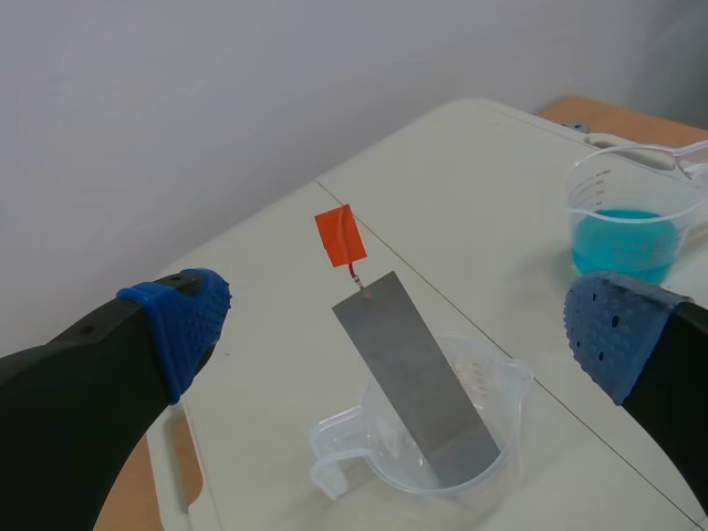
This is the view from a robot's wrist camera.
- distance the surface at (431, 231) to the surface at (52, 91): 0.493 meters.
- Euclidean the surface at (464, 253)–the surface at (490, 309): 0.075 meters.
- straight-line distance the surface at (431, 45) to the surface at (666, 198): 0.534 meters.
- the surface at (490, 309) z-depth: 0.381 meters.
